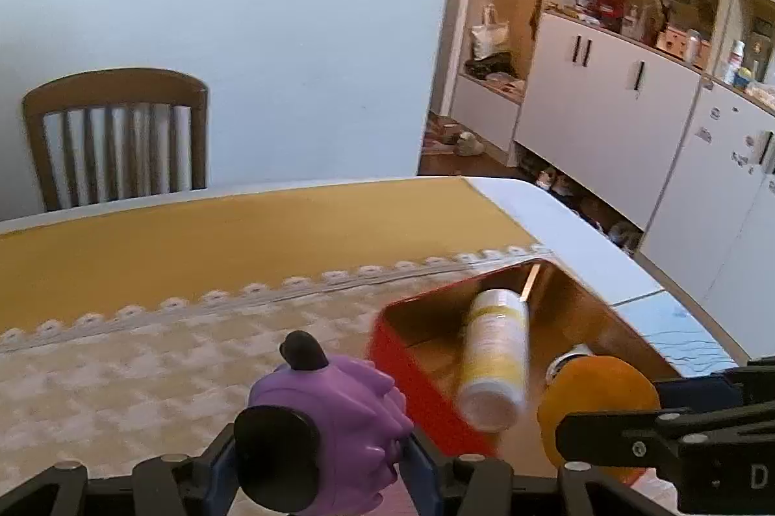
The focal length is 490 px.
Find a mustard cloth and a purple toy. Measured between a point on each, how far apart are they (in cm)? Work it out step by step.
Mustard cloth: pixel (101, 265), depth ≈ 41.4 cm
Purple toy: pixel (318, 431), depth ≈ 12.4 cm
Offset across the image ≈ 21.7 cm
Depth offset = 41.4 − 12.4 = 29.0 cm
Straight-line distance = √(offset across the image² + depth offset²) = √(21.7² + 29.0²) = 36.2 cm
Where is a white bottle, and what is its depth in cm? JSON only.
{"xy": [491, 385], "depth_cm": 27.9}
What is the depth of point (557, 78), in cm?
206.3
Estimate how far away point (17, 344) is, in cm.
33.3
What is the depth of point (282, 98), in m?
1.140
